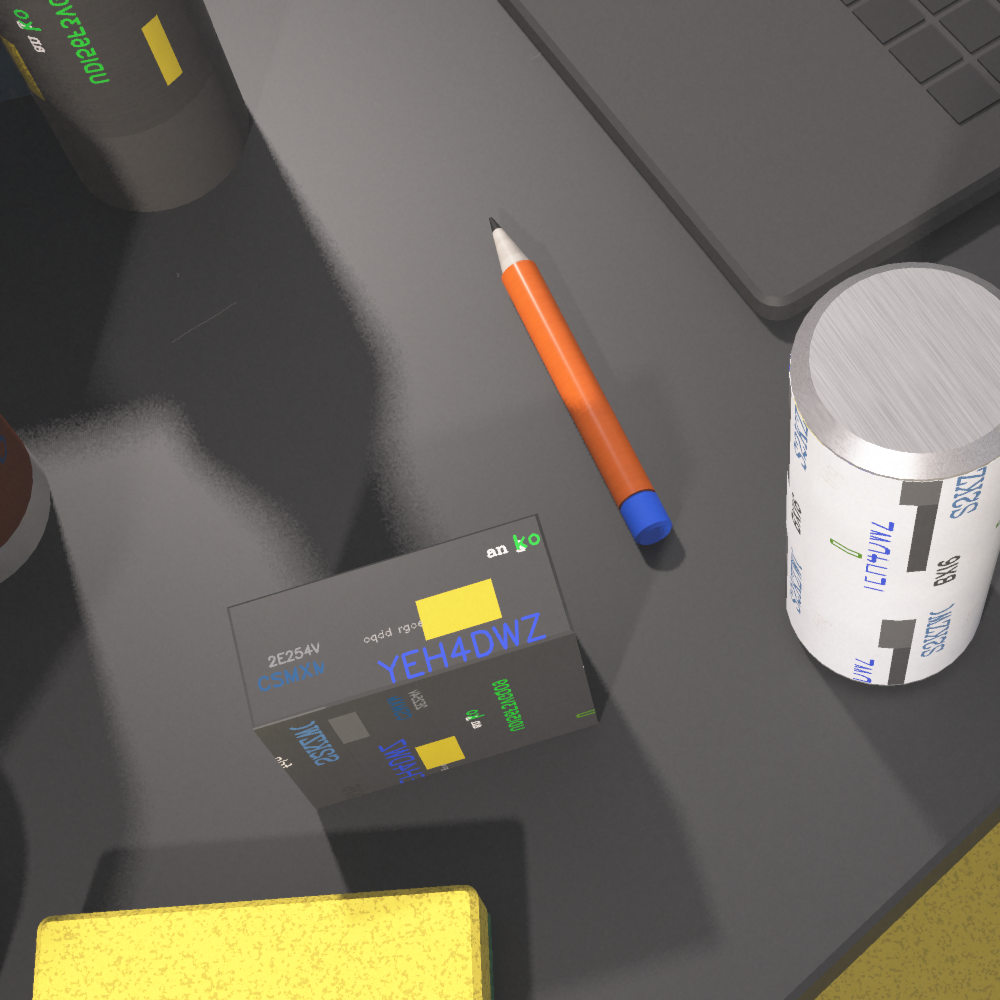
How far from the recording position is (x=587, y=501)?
0.533m

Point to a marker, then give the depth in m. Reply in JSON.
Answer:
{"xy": [581, 393], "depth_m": 0.535}

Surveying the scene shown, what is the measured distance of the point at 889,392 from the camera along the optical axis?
1.266 ft

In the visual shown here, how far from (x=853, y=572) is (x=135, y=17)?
10.19 inches

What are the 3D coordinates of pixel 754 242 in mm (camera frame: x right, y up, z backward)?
(76, 77, -549)

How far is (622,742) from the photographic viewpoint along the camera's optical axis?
501mm

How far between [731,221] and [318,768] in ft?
0.679

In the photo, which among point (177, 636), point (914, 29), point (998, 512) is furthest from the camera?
point (914, 29)

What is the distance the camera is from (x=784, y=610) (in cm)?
51.1

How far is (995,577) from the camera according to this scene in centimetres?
50.7

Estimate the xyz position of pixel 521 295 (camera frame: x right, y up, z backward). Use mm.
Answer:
(6, 61, -554)

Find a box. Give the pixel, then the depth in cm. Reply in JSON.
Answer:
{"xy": [413, 663], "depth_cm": 44.3}

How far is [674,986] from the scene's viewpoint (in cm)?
47.1

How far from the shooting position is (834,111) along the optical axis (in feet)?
1.856

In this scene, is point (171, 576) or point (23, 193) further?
point (23, 193)

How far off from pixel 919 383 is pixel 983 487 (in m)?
0.027

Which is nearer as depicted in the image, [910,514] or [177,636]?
[910,514]

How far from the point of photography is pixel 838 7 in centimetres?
58.2

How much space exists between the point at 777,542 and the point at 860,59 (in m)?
0.161
